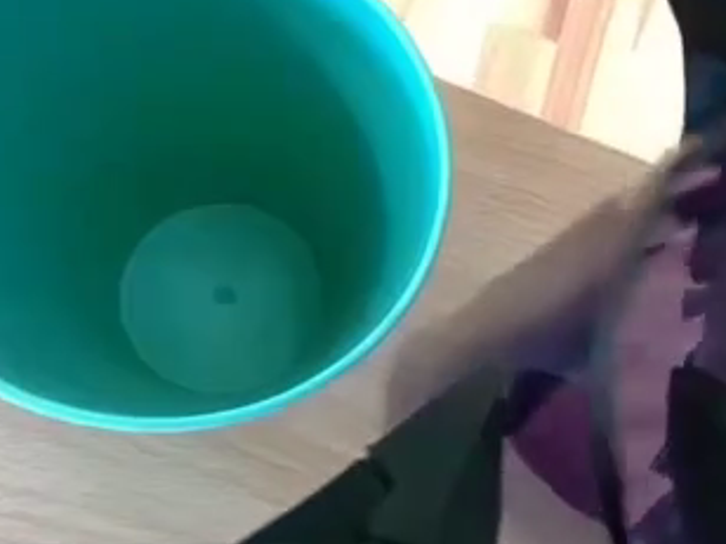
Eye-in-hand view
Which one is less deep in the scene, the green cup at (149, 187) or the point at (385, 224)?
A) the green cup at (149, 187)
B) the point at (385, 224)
B
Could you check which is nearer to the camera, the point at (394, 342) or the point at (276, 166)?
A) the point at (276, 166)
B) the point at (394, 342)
A
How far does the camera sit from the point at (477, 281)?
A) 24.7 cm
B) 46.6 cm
A
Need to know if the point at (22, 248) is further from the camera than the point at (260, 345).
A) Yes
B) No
B
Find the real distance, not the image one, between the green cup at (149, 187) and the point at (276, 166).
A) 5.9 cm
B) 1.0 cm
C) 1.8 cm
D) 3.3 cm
D
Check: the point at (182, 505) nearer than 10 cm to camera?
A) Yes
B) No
B
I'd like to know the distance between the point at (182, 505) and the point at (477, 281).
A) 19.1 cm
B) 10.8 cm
B
